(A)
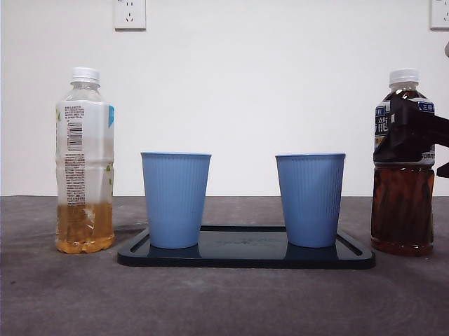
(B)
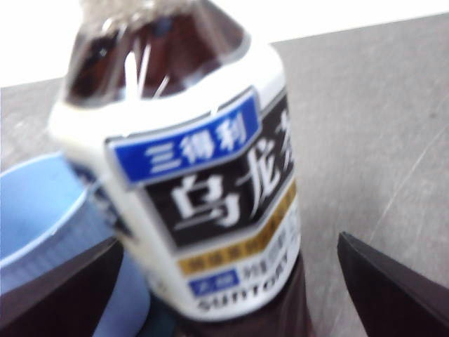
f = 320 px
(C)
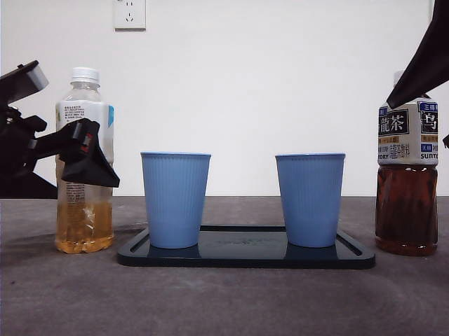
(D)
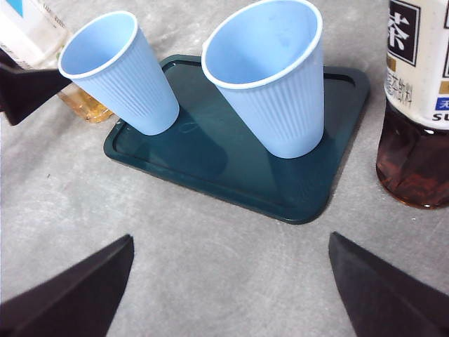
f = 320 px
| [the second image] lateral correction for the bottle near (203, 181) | 0.7 cm to the left |
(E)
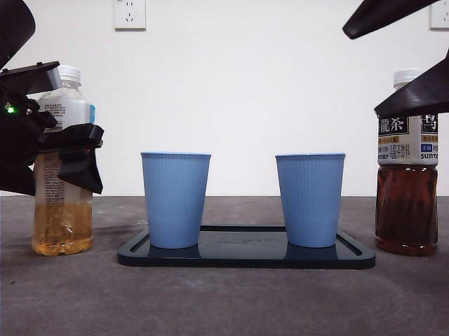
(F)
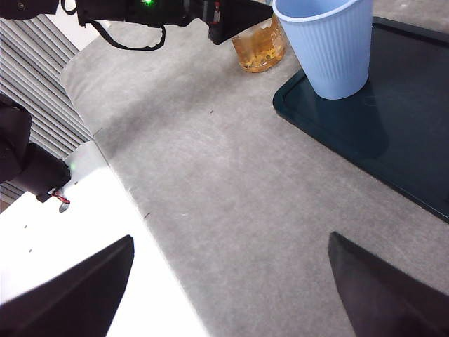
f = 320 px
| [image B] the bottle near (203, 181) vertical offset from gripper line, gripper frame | 4.4 cm up |
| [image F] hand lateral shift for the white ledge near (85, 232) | 18.0 cm to the left |
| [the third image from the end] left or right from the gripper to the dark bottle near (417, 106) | right |
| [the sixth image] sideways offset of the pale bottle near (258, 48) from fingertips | 3.4 cm to the right |
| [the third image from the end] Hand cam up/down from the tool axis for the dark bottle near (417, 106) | up |
